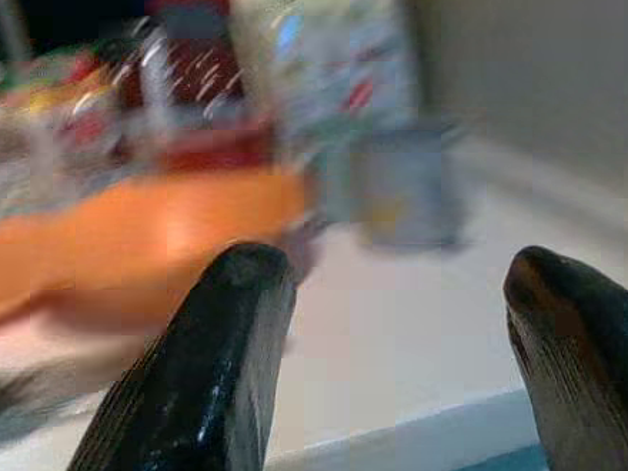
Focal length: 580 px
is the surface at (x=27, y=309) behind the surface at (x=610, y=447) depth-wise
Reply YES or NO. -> YES
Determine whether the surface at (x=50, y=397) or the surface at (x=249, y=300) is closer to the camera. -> the surface at (x=249, y=300)
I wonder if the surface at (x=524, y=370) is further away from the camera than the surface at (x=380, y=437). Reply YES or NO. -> NO
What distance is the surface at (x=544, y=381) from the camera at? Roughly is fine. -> around 3 inches
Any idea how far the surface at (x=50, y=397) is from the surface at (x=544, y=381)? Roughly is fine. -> around 11 inches
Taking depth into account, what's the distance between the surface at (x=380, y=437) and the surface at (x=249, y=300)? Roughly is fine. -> around 8 inches
